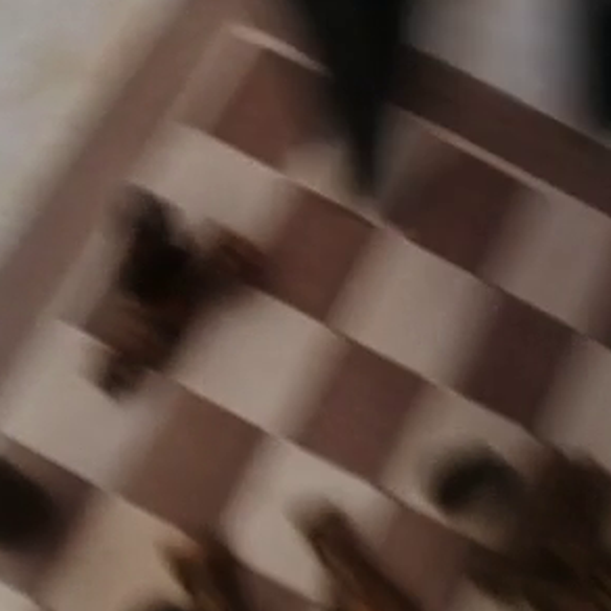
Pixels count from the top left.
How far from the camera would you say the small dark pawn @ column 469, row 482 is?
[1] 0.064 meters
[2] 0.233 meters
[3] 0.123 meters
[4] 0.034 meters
[2] 0.233 meters
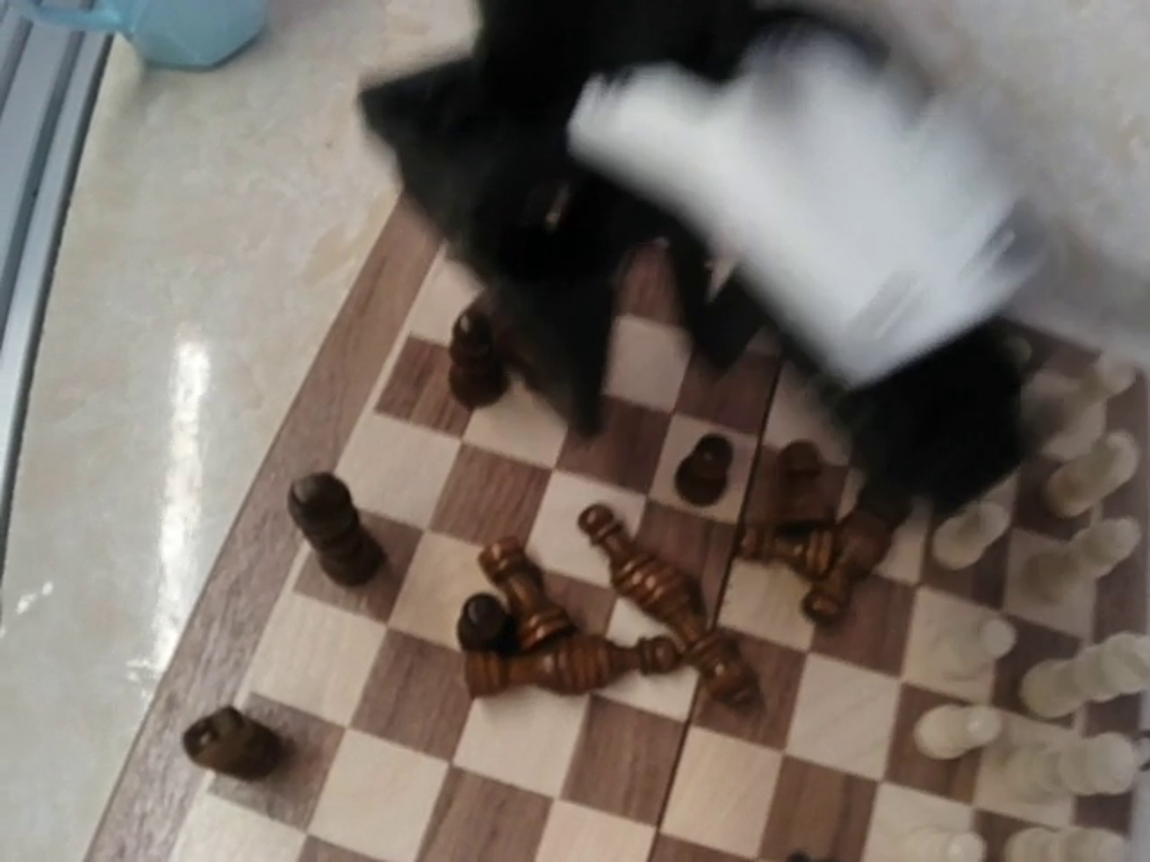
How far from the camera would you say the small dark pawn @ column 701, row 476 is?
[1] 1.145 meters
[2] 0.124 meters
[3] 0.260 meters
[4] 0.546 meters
[3] 0.260 meters
